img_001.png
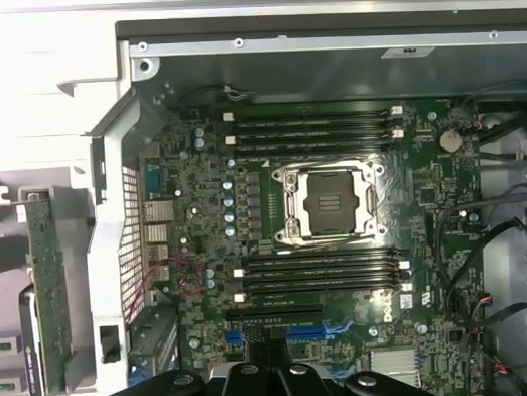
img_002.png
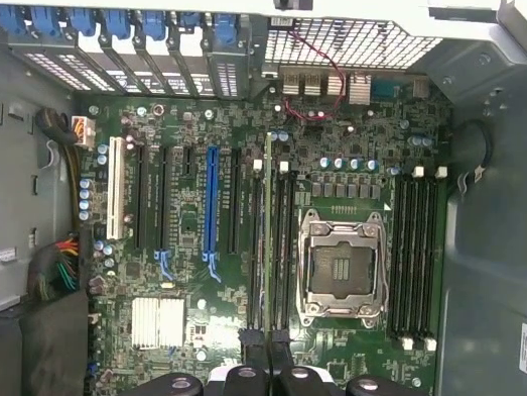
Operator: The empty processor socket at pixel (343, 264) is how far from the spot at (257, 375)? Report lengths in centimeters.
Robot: 25.4 centimeters
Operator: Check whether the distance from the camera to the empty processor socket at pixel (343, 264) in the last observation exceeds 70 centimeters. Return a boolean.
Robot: False
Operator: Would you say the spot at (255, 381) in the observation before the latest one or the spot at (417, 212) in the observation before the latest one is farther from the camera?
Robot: The spot at (417, 212) in the observation before the latest one
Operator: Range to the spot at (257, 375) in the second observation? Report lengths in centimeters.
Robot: 10.6 centimeters
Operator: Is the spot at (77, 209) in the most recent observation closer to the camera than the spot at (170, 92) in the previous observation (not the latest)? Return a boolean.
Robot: False
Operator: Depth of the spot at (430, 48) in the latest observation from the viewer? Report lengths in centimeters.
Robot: 27.4 centimeters
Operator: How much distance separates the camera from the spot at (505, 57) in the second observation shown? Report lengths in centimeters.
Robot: 22.4 centimeters
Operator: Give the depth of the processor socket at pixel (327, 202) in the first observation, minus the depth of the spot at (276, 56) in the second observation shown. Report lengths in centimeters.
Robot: 5.8 centimeters
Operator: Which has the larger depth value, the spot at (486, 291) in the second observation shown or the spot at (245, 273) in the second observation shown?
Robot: The spot at (245, 273) in the second observation shown
